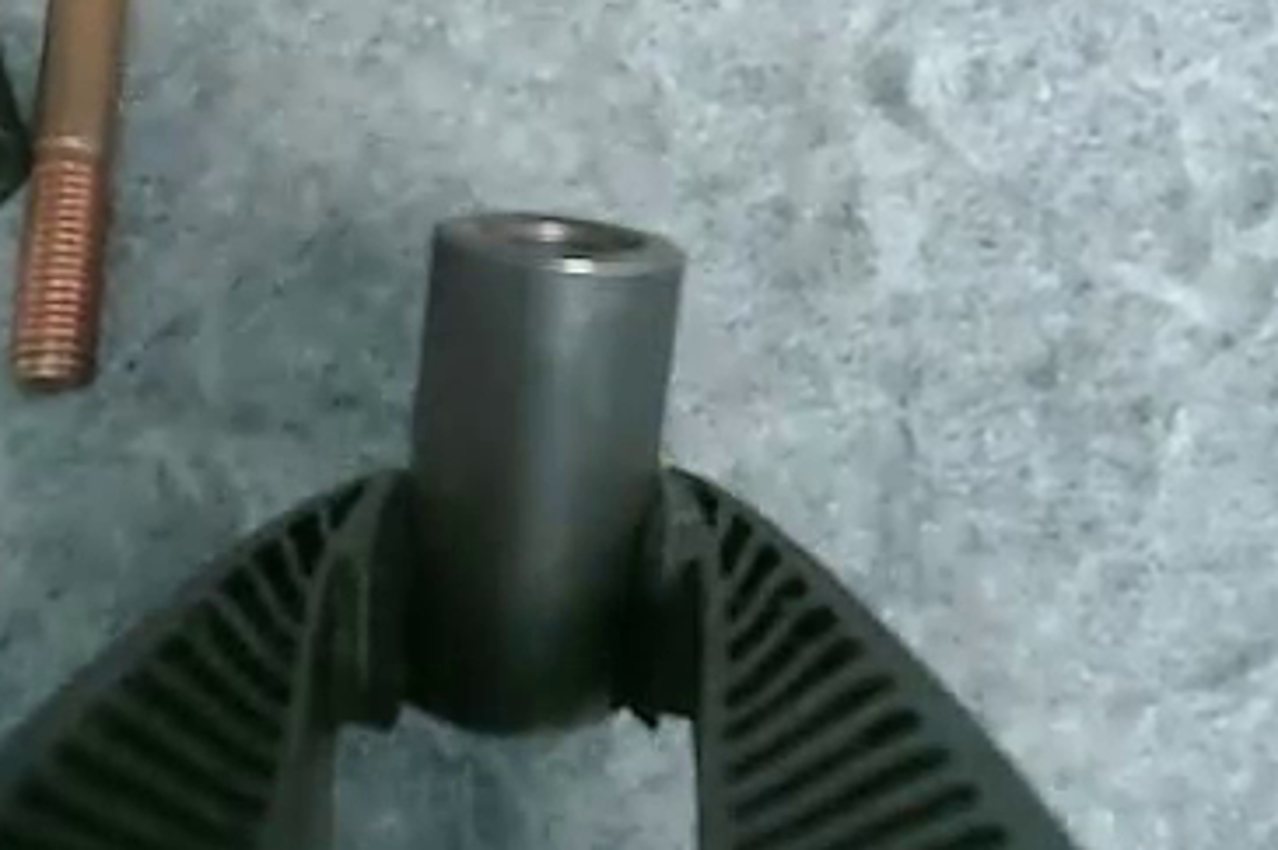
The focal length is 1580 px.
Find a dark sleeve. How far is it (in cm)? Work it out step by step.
Location: (547, 376)
Opposite edges: (410, 459), (653, 489)
Size in the image = √((653 - 410)² + (489 - 459)²) = 245 px
Real size ≈ 1.8 cm
Depth = focal length × real size / size in the image = 1580 × 1.8 / 245 = 11.6 cm
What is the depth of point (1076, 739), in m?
0.159
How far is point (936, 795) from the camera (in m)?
0.090
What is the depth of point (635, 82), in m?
0.200
